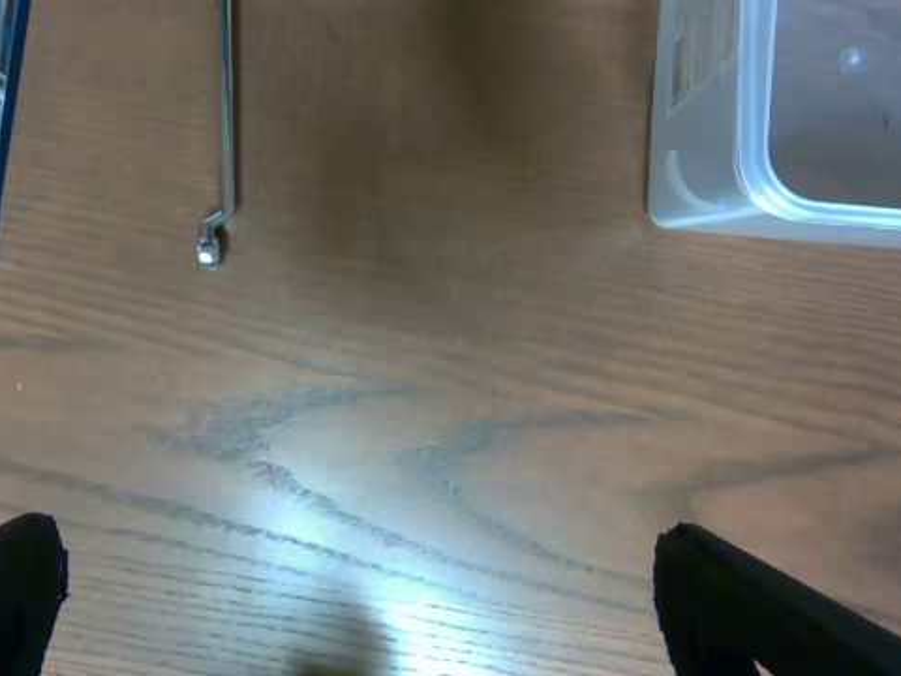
lateral/vertical alignment correction for the container at pixel (804, 149)
Answer in a sentence.
Move 7.8 inches to the right and 1.2 inches up to align with the container at pixel (804, 149).
What forward advance puts the fingertips level with the container at pixel (804, 149)? Tell me briefly.
8.2 inches ahead.
